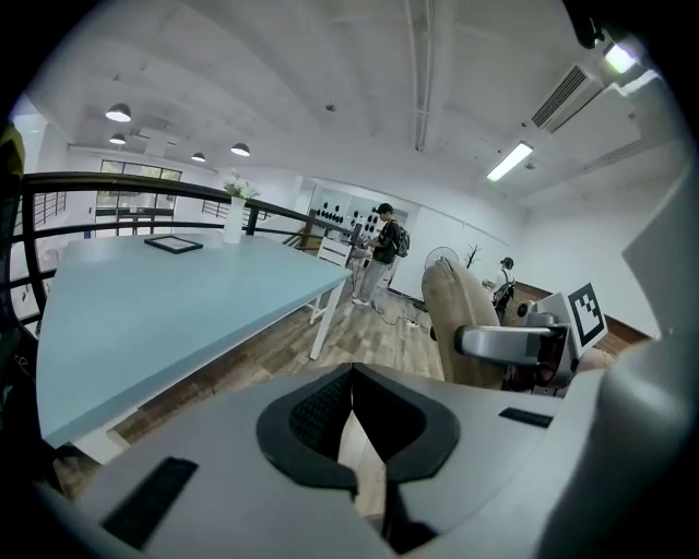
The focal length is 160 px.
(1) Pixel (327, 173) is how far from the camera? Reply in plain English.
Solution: The camera is separated from pixel (327, 173) by 12.5 feet.
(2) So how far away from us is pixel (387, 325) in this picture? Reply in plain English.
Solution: The camera sees pixel (387, 325) at a depth of 7.3 feet.
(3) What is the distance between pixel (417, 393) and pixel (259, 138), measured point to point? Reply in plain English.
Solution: Pixel (259, 138) lies at a distance from pixel (417, 393) of about 20.9 feet.
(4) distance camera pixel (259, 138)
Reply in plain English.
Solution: In camera coordinates, pixel (259, 138) has a depth of 12.2 feet.
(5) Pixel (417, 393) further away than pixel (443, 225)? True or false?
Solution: false
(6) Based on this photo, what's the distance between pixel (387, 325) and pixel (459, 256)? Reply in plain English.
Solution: Taking depth into account, pixel (387, 325) and pixel (459, 256) are 8.4 feet apart.
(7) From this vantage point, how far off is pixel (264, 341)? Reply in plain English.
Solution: The camera's distance to pixel (264, 341) comes out to 4.0 feet.
